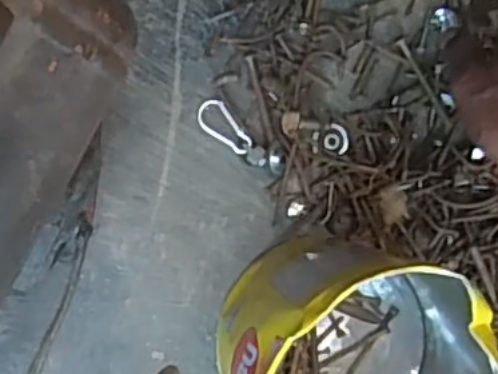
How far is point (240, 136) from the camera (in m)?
0.538
